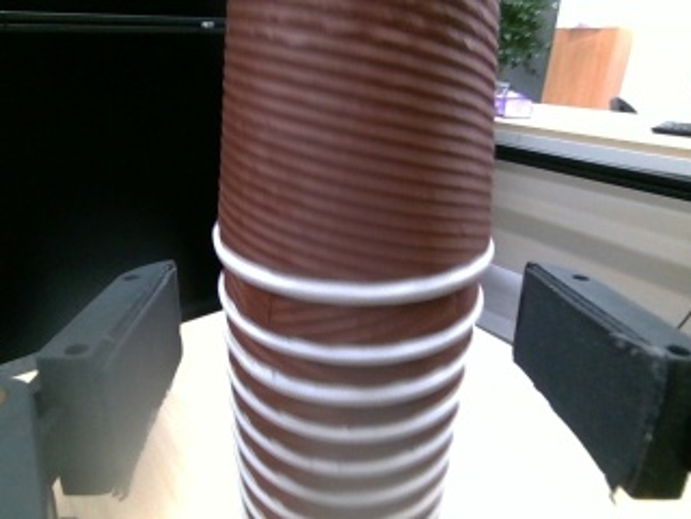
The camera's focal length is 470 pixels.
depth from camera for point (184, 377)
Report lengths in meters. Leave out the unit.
0.496

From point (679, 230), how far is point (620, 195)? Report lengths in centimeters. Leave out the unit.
16.4

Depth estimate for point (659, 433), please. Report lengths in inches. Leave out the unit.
2.8

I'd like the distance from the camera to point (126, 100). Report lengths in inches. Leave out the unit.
44.3

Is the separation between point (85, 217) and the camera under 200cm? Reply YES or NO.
YES.

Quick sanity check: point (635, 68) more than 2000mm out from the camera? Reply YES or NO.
YES.

